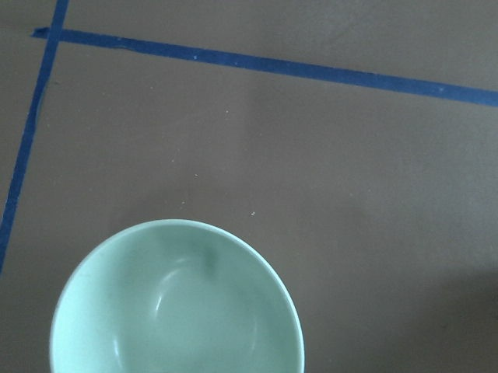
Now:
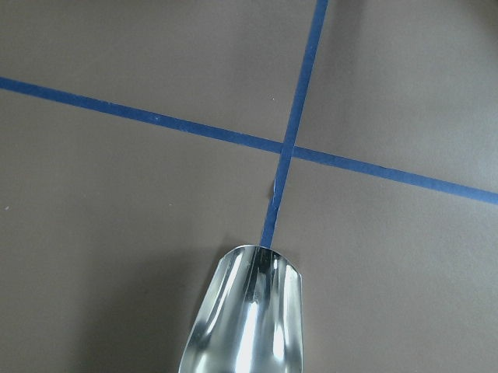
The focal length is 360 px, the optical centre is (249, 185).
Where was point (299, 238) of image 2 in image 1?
out of view
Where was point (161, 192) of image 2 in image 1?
[457, 186]
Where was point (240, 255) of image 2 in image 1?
out of view
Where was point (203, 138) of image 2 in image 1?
out of view
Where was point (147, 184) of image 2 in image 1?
[437, 176]
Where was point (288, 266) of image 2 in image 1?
out of view
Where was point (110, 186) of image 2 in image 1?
[387, 181]
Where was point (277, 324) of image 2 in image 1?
out of view
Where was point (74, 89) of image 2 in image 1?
[332, 60]
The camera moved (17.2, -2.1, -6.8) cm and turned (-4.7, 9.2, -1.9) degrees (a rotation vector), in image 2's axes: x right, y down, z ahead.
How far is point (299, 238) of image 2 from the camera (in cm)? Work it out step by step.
Match in image 1: out of view, so can't triangulate
Estimated depth ≈ 32.1 cm
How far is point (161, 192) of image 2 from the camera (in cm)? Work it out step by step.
Match in image 1: (457, 186)
Lens distortion: small
Corrected for the turn = (457, 186) rotated by (4.7, -9.2, 1.9) degrees = (387, 163)
Parallax in x = 387 - 161 = 226 px
Pixels from centre = 387 - 249 = 138 px
Depth = (focal length · move right - pixels from centre · move ahead) / parallax = (360 · 17.2 - 138 · (-6.8)) / 226 = (6192 - (-938.4)) / 226 = 7130.4 / 226 = 31.6 cm
